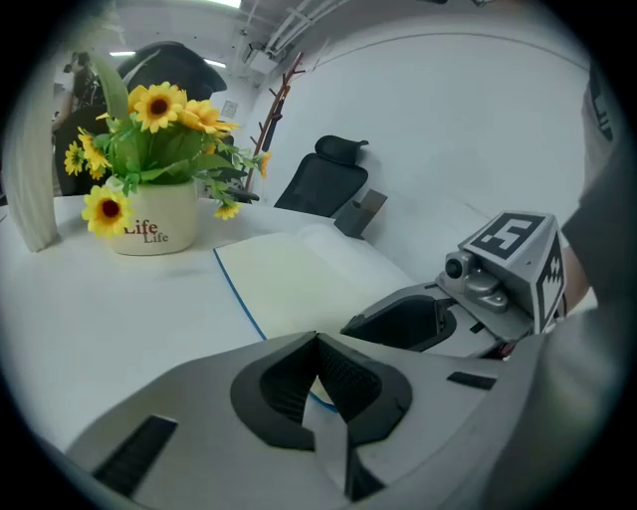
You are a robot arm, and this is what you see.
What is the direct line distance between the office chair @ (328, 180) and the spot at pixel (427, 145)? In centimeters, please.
49 cm
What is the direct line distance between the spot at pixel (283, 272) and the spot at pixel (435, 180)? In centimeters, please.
65 cm
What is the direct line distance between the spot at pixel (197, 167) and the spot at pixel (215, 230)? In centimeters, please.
10 cm
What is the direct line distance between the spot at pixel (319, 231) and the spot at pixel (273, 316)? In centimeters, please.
28 cm
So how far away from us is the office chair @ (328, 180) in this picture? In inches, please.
29 in
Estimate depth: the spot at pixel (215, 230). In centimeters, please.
20 cm
